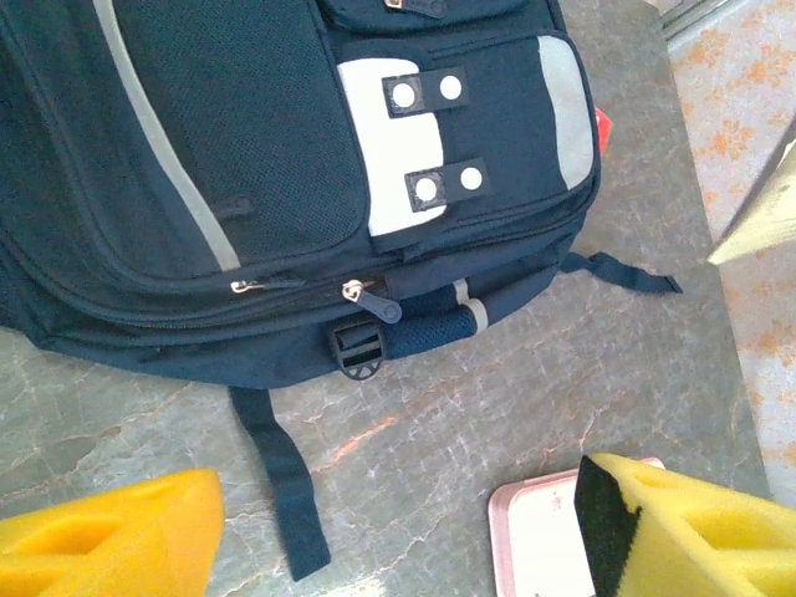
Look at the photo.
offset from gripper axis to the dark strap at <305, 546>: left by 0.056 m, down by 0.191 m
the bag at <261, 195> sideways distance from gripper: left by 0.073 m
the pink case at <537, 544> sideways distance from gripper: right by 0.104 m
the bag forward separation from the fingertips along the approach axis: 0.187 m
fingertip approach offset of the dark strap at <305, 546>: 0.130 m
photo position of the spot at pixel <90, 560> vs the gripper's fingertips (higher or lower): lower
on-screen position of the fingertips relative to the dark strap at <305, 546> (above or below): above
